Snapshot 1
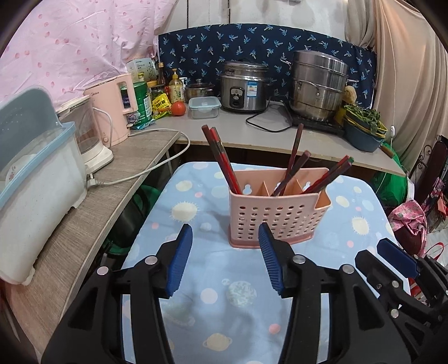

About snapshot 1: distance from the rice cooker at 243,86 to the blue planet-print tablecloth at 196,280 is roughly 77.0cm
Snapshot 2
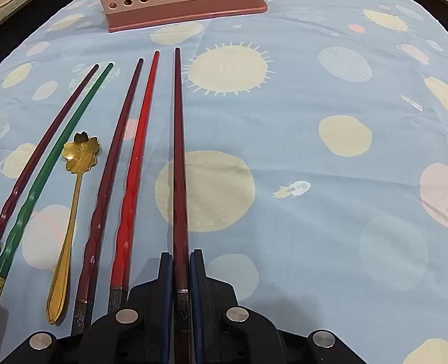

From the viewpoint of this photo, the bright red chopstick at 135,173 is 15.5cm away.
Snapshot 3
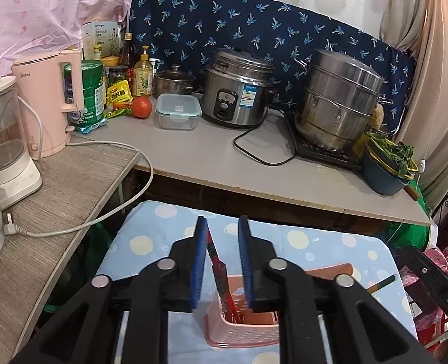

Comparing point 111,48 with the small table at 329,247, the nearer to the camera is the small table at 329,247.
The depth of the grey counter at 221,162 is 60.0cm.
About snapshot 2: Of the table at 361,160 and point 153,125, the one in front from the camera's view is the table at 361,160.
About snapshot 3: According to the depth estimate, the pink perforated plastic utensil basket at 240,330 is 19.7cm from the camera.
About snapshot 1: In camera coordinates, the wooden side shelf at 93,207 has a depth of 31.1cm.
